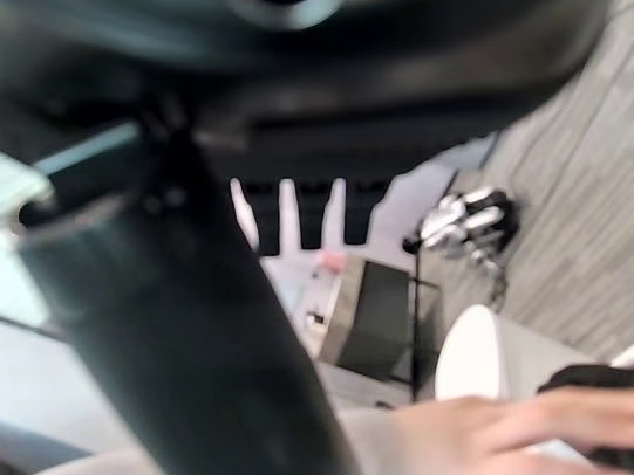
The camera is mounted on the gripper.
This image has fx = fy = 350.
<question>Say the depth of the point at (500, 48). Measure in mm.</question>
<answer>53 millimetres or so.</answer>
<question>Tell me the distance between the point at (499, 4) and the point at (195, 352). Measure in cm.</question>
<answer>I'd say 7.4 centimetres.</answer>
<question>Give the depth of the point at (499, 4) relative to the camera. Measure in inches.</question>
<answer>The camera is 2.0 inches from the point at (499, 4).</answer>
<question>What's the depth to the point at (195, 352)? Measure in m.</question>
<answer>It's 0.064 metres away.</answer>
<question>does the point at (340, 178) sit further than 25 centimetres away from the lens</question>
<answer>Nope</answer>
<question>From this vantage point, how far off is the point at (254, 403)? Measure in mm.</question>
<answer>Somewhere near 71 millimetres.</answer>
